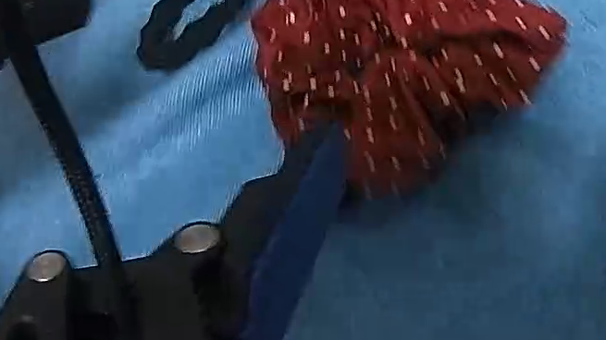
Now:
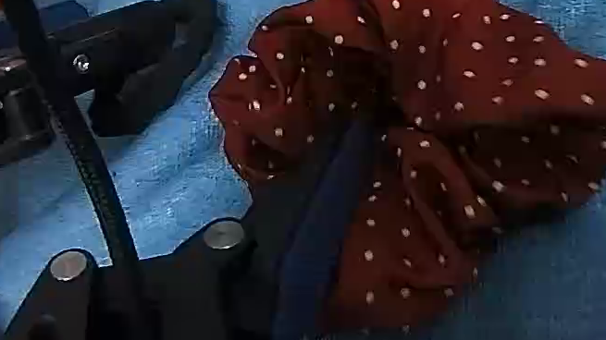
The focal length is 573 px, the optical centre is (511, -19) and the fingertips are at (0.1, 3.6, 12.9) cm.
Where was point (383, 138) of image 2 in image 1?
[380, 53]
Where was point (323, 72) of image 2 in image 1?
[337, 8]
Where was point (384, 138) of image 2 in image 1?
[380, 53]
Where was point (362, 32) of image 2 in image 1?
out of view
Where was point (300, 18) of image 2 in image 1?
out of view
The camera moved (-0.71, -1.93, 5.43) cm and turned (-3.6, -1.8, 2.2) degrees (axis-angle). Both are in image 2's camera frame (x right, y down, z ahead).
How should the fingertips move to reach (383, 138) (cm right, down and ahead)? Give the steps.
Match in image 1: (380, 53)
Lens distortion: small
Without the rotation = (380, 53) rotated by (3.6, 1.8, -2.2) degrees = (402, 21)
Disparity in y = 21 − 138 = -117 px
Pixels from centre = 21 − (-19) = 40 px
Depth = (focal length × move down − pixels from centre × move ahead) / disparity = (573 × (-1.93) − 40 × 5.43) / (-117) = (-1105.89 − 217.2) / (-117) = -1323.09 / (-117) = 11.3 cm
Right of the camera ≈ -2.7 cm
Down from the camera ≈ 3.3 cm
From the fingertips = (right, down, depth) − fingertips = (-2.7, 3.3, 11.3) − (0.1, 3.6, 12.9) = (-2.8, -0.3, -1.6) cm
Between the fingers? maybe
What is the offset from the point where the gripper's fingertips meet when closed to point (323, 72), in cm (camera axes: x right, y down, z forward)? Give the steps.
Match in image 1: (337, 8)
Lens distortion: small
Without the rotation = (337, 8) rotated by (3.6, 1.8, -2.2) degrees = (357, -22)
Disparity in y = -22 − 72 = -94 px
Pixels from centre = -22 − (-19) = -3 px
Depth = (focal length × move down − pixels from centre × move ahead) / disparity = (573 × (-1.93) − (-3) × 5.43) / (-94) = (-1105.89 − (-16.29)) / (-94) = -1089.6 / (-94) = 11.6 cm
Right of the camera ≈ -4.0 cm
Down from the camera ≈ 1.9 cm
From the fingertips = (right, down, depth) − fingertips = (-4.0, 1.9, 11.6) − (0.1, 3.6, 12.9) = (-4.1, -1.7, -1.3) cm
Between the fingers? no
